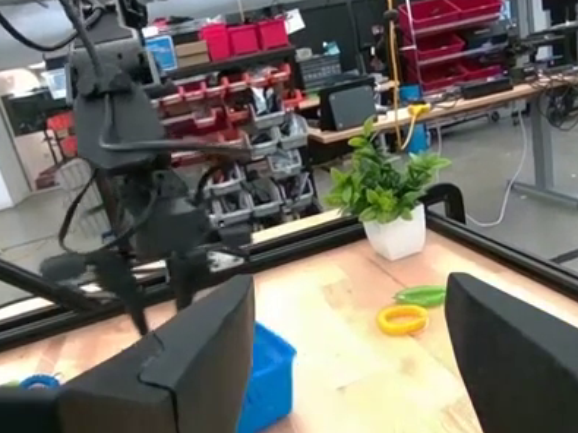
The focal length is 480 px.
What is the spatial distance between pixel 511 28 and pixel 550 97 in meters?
2.75

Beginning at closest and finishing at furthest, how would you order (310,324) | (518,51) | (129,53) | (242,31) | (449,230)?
(129,53), (310,324), (449,230), (242,31), (518,51)

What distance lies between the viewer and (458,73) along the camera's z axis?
500.1cm

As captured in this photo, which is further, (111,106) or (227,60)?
(227,60)

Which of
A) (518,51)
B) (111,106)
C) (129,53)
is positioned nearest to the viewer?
(111,106)

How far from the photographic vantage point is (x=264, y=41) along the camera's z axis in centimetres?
219.1

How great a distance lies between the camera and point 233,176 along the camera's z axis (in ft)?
7.49

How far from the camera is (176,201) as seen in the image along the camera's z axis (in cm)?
37.8

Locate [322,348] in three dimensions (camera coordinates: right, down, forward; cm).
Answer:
(3.4, 13.5, 48.0)

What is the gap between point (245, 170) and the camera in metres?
2.36

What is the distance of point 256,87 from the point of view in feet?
7.30

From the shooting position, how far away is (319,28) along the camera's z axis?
4761mm

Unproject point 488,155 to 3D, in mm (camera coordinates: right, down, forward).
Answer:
(1749, -534, 4067)

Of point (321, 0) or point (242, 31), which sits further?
point (321, 0)

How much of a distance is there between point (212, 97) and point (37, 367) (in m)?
1.84

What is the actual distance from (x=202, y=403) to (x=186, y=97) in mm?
2291

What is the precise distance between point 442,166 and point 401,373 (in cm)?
29.1

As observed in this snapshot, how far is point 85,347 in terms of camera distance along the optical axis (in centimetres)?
59.1

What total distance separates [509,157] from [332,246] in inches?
146.63

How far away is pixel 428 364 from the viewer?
16.41 inches

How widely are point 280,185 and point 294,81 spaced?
521 millimetres

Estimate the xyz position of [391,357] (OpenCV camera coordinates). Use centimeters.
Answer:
(9.6, 13.3, 44.1)
